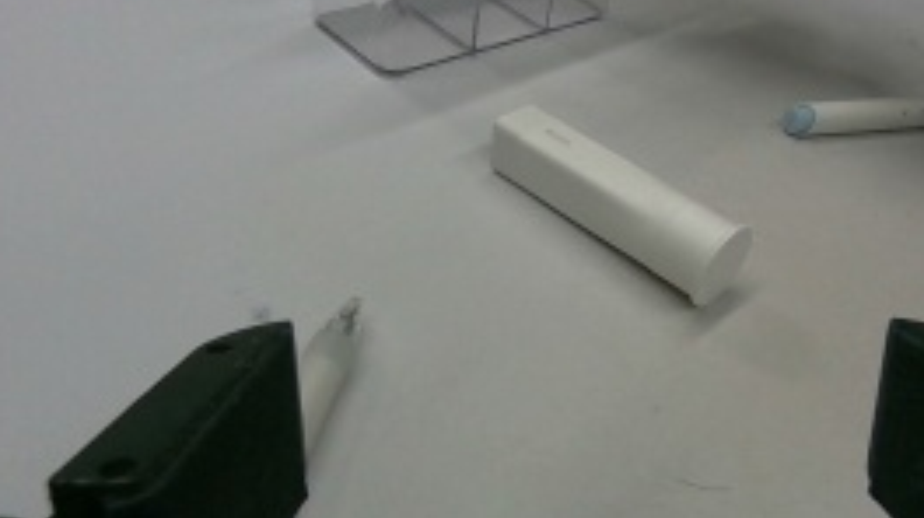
In camera terms, the target is the white pen near (887, 113): what left/right, up/down and forward/back move should the white cap-like tube near (593, 187) make to get there? Report lengths in inches. Positive means right and down and forward.
5.0, -1.7, 3.1
Is the white cap-like tube thinner than 1.4 inches in width? Return a boolean.
True
